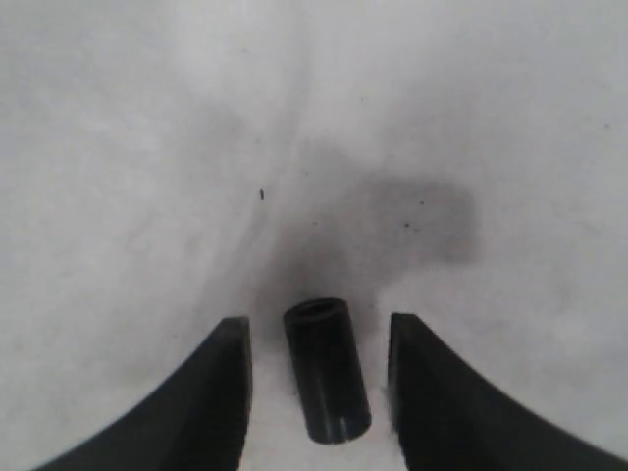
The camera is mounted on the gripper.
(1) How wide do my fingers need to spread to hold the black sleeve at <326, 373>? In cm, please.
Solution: Around 1.7 cm across.
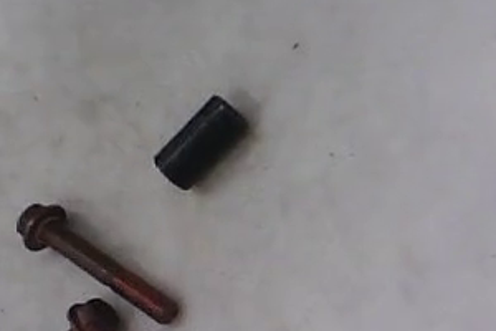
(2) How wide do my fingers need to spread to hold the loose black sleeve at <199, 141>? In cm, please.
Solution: Around 1.8 cm across.
